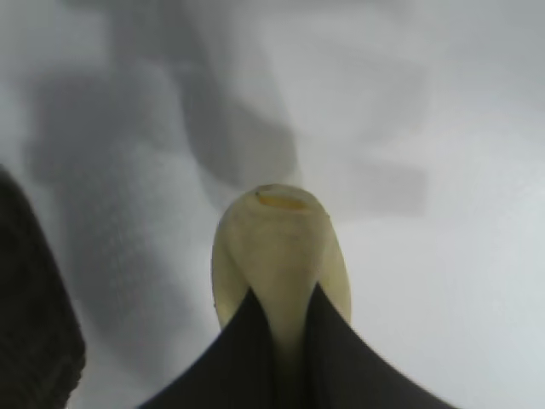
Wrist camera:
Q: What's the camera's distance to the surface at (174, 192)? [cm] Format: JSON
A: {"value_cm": 21.2}
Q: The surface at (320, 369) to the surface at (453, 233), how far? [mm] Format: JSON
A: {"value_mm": 144}
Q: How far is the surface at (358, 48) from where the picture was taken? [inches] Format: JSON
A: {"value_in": 7.3}
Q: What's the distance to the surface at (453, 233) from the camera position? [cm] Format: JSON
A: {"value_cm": 19.8}
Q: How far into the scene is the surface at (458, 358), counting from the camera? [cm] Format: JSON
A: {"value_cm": 21.3}
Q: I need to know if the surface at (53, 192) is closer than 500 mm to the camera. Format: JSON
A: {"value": true}
